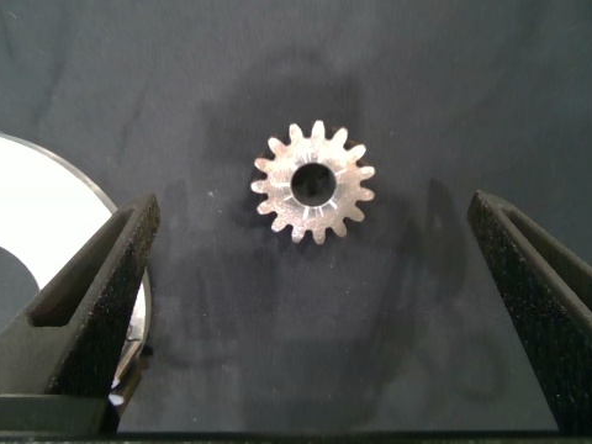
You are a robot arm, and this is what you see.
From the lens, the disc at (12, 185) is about 15.1cm away.
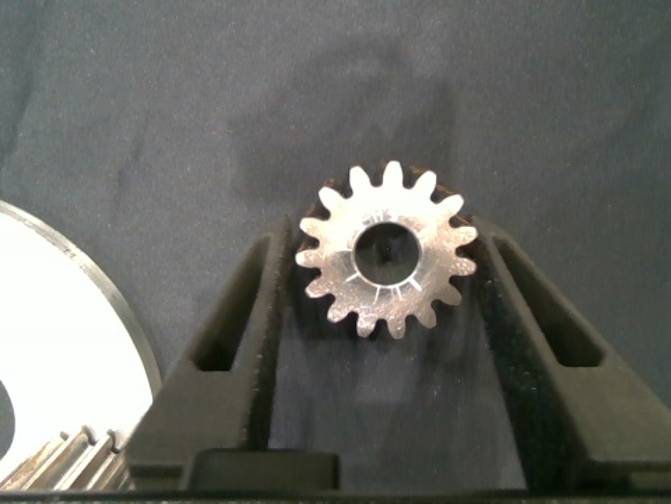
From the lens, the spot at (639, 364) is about 13.5cm away.
